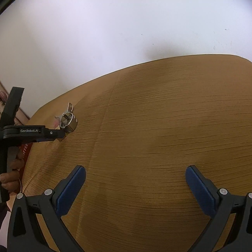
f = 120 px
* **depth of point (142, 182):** 0.13 m
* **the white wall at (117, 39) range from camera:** 0.34 m
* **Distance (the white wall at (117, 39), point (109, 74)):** 0.15 m
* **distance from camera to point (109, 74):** 0.45 m
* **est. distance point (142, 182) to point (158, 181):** 0.02 m
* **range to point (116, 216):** 0.12 m
